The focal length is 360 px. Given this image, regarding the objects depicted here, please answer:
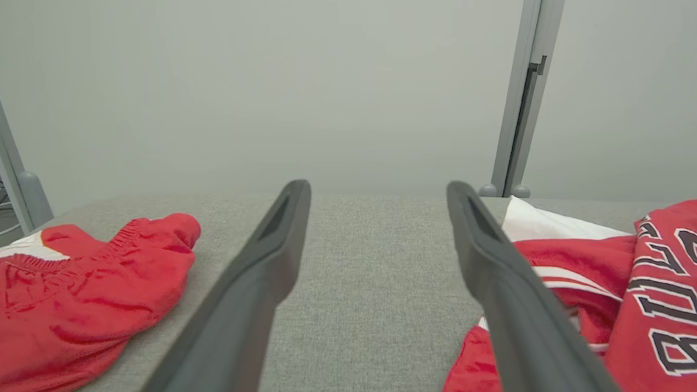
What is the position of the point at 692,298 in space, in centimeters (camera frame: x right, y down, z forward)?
(22.5, 6.9, 21.2)

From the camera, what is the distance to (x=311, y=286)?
296 mm

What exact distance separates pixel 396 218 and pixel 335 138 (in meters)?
0.349

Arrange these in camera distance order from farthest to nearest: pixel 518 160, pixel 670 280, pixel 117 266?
pixel 518 160
pixel 117 266
pixel 670 280

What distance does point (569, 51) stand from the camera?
1.903ft

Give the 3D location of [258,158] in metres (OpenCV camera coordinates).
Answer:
(-0.179, -0.075, 0.741)

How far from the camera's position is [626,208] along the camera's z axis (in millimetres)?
412

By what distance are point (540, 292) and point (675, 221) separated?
305mm

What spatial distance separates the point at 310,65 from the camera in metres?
0.644

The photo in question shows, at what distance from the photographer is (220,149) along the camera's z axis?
74.2cm

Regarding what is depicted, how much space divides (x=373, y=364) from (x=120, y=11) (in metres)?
0.715

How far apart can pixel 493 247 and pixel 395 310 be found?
0.204 m

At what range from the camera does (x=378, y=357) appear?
237 millimetres

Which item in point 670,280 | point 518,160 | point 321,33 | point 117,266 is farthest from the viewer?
point 518,160

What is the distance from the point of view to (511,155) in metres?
0.700

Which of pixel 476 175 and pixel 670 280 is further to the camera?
pixel 476 175

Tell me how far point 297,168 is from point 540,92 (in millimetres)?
492

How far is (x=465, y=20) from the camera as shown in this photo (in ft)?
1.892

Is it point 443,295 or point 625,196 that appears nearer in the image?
point 443,295

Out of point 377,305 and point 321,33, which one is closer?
point 377,305

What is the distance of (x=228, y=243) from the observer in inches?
14.08

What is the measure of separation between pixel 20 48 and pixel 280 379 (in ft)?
2.687

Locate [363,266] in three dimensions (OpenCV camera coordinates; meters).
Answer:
(0.014, 0.062, 0.316)
